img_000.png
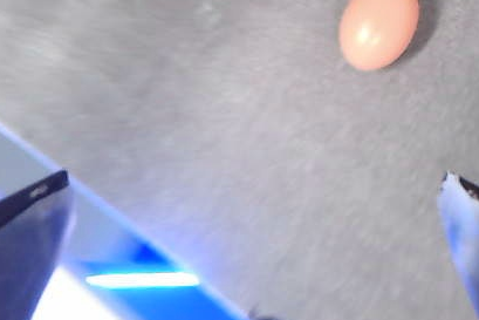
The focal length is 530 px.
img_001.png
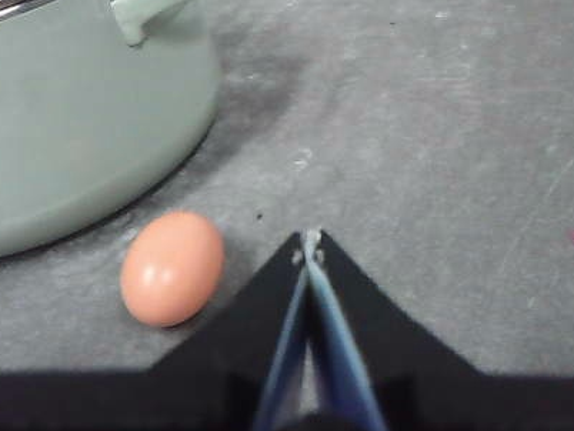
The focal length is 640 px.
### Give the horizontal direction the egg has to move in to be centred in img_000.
left

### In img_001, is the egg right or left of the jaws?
left

